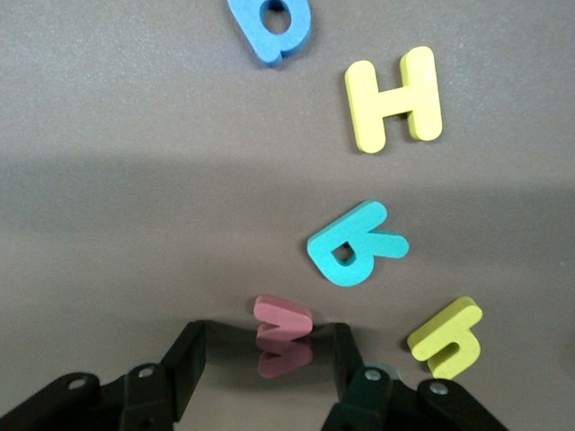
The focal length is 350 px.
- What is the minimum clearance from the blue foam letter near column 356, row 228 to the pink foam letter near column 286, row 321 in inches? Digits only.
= 0.7
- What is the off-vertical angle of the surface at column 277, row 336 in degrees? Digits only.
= 87
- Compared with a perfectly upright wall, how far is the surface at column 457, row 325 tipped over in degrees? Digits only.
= 88
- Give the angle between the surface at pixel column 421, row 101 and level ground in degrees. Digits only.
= 1
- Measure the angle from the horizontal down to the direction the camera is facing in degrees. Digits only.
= 77
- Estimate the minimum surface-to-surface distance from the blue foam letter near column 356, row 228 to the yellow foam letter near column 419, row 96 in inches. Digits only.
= 0.7
